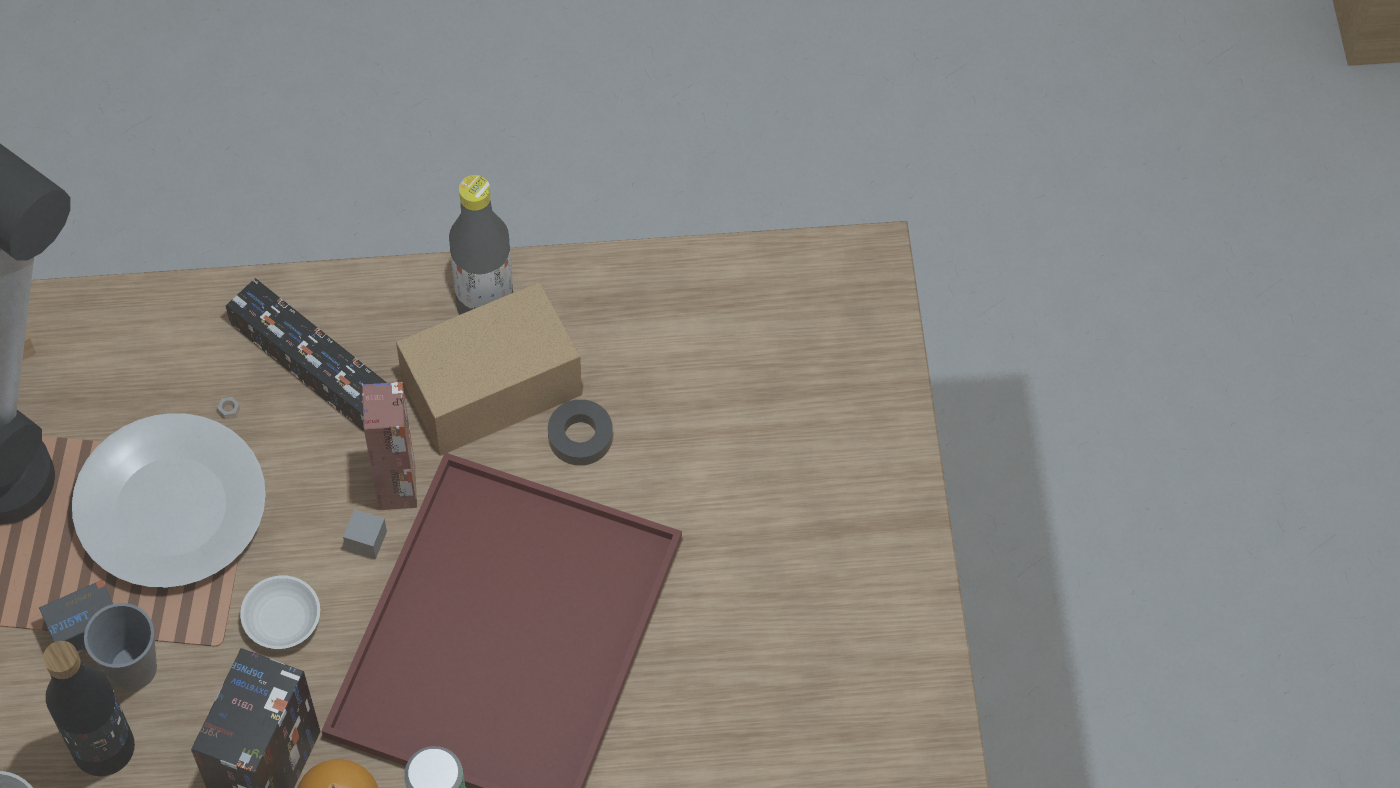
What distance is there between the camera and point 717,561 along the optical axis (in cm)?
281.4

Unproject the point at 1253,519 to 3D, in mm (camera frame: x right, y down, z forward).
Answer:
(747, 169, 3809)

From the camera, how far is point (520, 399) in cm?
283.8

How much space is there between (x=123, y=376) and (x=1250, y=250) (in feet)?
5.817

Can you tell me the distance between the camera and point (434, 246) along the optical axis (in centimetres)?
397.6

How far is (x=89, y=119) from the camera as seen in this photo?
4061 mm

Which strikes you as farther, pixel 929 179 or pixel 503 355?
pixel 929 179

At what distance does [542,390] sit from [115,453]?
43.3 centimetres

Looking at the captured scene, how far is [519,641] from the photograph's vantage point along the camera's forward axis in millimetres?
2767

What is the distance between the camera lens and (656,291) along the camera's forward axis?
9.691 feet

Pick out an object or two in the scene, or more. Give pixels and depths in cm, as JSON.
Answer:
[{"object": "tray", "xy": [504, 630], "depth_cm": 277.2}, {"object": "cube", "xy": [365, 534], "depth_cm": 278.4}]

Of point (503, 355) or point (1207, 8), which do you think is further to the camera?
point (1207, 8)

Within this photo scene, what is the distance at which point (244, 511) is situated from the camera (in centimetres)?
281.0

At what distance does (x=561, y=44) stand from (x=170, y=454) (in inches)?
57.14

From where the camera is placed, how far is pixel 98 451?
9.281ft

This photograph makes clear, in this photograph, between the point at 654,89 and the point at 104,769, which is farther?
the point at 654,89

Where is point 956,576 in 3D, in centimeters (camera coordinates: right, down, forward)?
(25.6, 18.2, 281.2)

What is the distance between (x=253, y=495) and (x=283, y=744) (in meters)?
0.314
